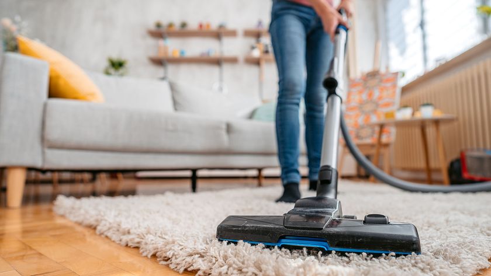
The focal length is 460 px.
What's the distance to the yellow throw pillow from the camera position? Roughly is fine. I'd estimate 6 ft.
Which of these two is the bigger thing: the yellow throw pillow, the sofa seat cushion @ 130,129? The sofa seat cushion is larger.
